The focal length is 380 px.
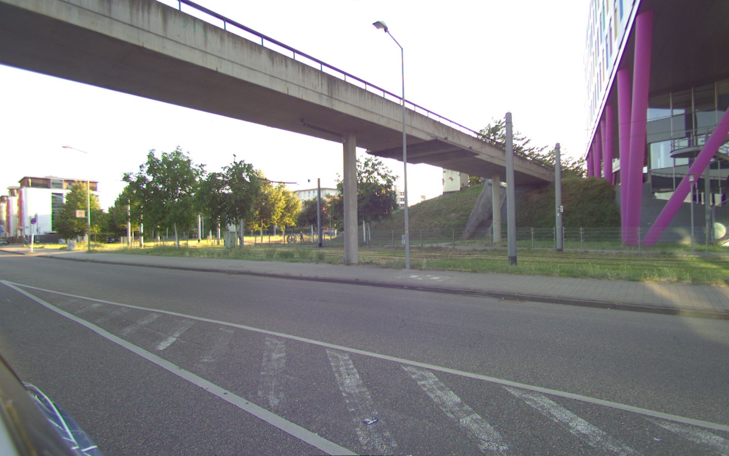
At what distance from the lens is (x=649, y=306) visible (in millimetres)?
7337

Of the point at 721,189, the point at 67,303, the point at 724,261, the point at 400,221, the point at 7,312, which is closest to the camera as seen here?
the point at 7,312

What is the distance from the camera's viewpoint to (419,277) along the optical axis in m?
12.2

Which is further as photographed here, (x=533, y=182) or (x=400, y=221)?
(x=400, y=221)

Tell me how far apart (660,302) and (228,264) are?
16463 mm

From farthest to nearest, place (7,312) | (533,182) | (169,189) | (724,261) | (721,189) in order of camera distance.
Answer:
(533,182) → (721,189) → (169,189) → (724,261) → (7,312)

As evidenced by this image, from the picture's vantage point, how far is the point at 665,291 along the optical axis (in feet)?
28.3

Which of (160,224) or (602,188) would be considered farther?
(602,188)

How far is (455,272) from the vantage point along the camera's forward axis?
42.8 ft

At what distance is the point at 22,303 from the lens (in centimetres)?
829

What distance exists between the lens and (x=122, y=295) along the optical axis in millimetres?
9583

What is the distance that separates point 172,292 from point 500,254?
19.0 m

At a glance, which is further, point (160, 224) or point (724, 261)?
point (160, 224)

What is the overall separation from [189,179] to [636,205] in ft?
97.0

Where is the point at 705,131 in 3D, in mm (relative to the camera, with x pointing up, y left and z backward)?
(5976, -22408, -24506)

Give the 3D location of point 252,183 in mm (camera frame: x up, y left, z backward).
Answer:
(2647, 6650, -23731)

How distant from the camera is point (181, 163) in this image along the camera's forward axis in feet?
90.4

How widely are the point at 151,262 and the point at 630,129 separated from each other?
27915mm

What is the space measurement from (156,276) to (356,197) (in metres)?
8.75

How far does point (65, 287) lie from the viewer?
1108 centimetres

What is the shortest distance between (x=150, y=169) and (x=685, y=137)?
133 feet

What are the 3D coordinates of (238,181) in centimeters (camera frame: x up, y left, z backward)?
(286, 793, -2488)

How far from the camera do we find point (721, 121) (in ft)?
74.3
